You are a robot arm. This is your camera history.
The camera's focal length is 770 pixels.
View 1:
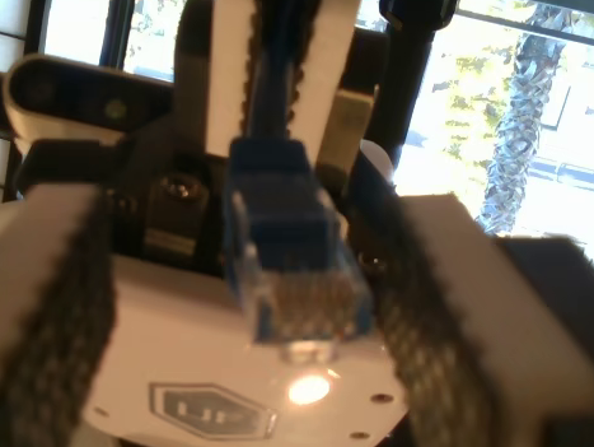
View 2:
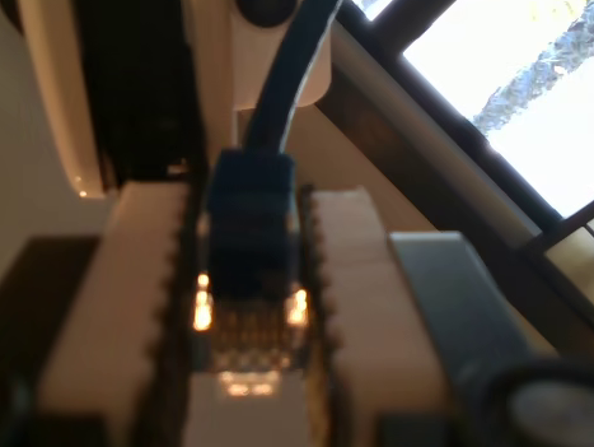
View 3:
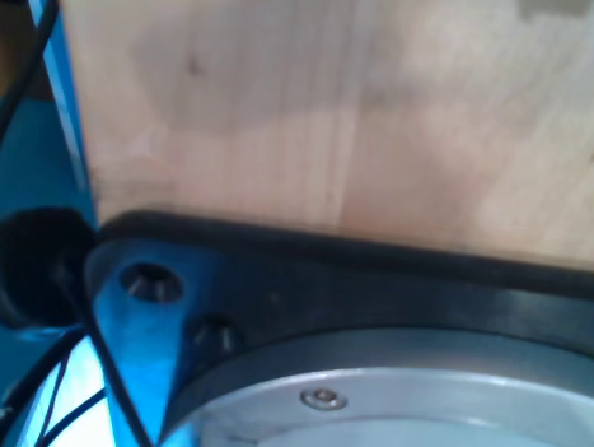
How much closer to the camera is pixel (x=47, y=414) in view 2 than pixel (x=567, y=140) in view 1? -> 306.0 cm.
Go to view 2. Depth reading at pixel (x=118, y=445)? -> About 7.3 cm.
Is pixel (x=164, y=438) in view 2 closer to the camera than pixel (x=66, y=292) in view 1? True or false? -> True.
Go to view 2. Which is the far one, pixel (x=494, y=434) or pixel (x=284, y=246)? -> Pixel (x=284, y=246).
